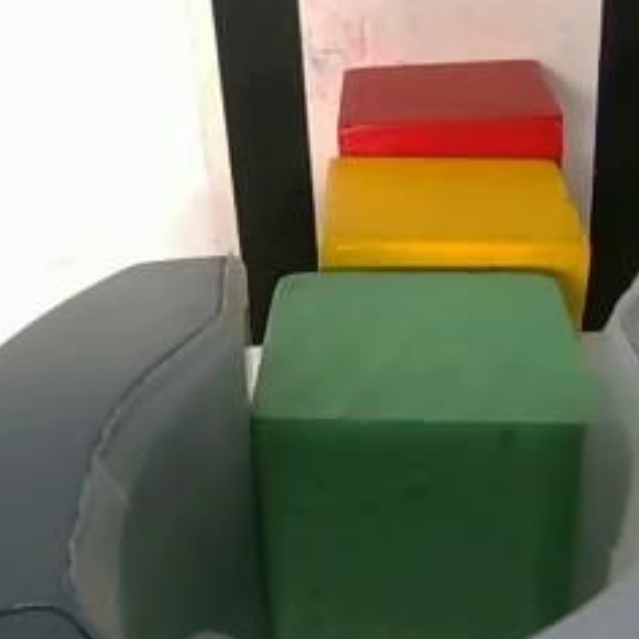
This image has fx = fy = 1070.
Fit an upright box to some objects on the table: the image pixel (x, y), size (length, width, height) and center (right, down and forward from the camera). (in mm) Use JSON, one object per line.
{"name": "red block", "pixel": [509, 107], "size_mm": [38, 10, 41], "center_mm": [24, -42, 211]}

